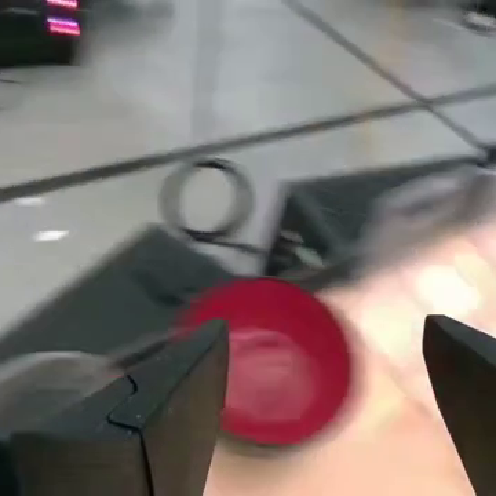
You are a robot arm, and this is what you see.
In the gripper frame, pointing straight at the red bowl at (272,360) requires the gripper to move down.
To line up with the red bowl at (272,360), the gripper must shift left.
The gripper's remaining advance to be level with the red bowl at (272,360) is 15.1 centimeters.
